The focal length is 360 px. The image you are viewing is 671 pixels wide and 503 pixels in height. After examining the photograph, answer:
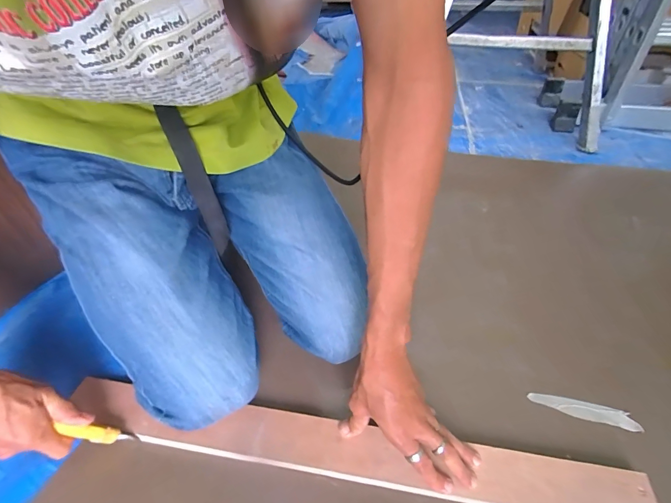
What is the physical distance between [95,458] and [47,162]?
13.31 inches

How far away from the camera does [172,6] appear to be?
19.6cm

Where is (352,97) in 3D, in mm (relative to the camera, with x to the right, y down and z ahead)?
(59, -502, 1167)

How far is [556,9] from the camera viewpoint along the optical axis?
1.277 m

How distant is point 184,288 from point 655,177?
3.576 ft

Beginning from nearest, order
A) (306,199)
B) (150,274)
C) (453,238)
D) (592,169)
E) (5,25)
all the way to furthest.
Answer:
(5,25), (150,274), (306,199), (453,238), (592,169)

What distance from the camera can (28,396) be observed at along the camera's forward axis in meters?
0.366

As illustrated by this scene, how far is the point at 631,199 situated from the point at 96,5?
1024 millimetres

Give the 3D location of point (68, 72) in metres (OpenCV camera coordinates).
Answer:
(-0.145, -0.098, 0.202)

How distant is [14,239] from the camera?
54.2 cm

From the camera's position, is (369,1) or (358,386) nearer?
(369,1)

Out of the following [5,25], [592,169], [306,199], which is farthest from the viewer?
[592,169]

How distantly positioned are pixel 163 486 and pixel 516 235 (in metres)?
0.688

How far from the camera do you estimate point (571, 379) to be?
47.7 cm

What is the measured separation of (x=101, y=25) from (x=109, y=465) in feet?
1.514

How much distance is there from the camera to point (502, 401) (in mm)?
470

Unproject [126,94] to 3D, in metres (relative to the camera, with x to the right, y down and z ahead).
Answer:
(-0.139, -0.105, 0.247)

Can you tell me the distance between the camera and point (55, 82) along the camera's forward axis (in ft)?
0.700

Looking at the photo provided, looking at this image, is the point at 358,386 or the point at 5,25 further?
the point at 358,386

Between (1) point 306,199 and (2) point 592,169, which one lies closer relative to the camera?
(1) point 306,199

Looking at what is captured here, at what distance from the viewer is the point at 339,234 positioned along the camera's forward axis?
1.496ft

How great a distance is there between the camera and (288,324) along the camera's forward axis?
0.477 m

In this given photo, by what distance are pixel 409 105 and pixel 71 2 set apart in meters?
0.197
